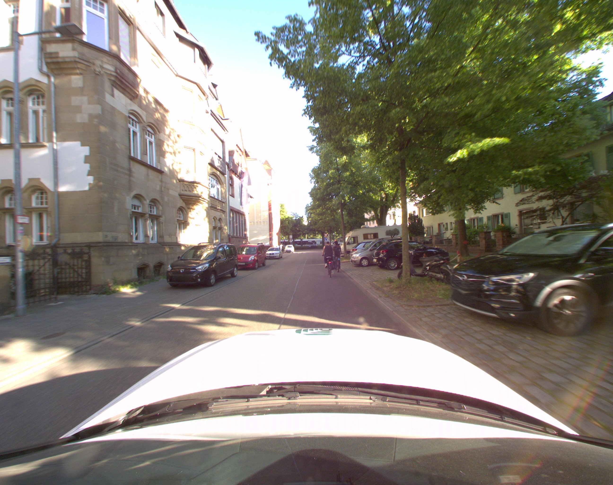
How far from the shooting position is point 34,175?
27.3 feet

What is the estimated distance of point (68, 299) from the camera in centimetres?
754

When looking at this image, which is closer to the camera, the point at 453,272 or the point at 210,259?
the point at 453,272

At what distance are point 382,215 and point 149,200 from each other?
25.8m

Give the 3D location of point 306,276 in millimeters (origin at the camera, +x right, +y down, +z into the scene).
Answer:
(-208, 1723, 11365)

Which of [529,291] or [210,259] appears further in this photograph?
[210,259]

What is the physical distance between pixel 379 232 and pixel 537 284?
18.5 metres

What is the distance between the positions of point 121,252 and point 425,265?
11172 millimetres

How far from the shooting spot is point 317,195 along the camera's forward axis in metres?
19.1

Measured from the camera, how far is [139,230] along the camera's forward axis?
1043 centimetres

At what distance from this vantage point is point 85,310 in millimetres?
6098

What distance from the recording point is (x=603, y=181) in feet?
35.7

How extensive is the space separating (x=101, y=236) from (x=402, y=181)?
10578mm

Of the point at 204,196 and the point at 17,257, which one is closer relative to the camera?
the point at 17,257

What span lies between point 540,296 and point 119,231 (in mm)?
12317

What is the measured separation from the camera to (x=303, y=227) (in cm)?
6435

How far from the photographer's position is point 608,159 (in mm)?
12441

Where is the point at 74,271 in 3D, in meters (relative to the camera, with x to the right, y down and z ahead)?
(-8.43, 1.08, 8.18)

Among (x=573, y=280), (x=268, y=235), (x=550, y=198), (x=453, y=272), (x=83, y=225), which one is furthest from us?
(x=268, y=235)

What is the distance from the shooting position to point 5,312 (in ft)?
18.9

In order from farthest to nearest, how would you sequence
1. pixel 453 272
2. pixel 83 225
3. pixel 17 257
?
pixel 83 225
pixel 17 257
pixel 453 272

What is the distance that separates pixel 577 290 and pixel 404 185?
4531mm

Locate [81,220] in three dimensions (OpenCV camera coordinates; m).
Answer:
(-8.29, -0.73, 8.27)
